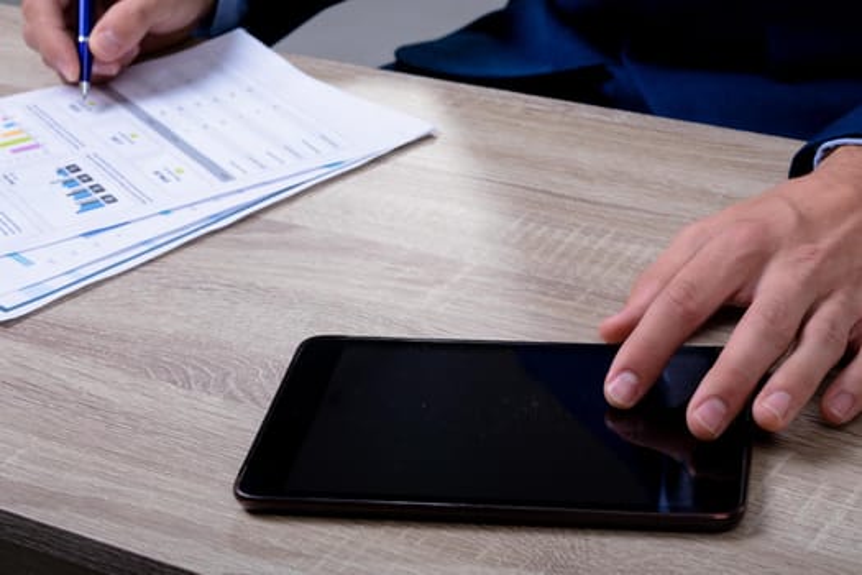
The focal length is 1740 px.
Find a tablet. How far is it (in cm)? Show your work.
Location: (491, 439)
Edge pixels: (260, 429), (747, 454)
Apparent span = √((747 − 260)² + (454 − 429)²) = 488 px
Real span ≈ 19.8 cm
Depth = focal length × real span / apparent span = 1740 × 19.8 / 488 = 70.6 cm
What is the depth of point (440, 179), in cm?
93.1
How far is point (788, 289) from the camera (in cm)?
76.5
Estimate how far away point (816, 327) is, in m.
0.756
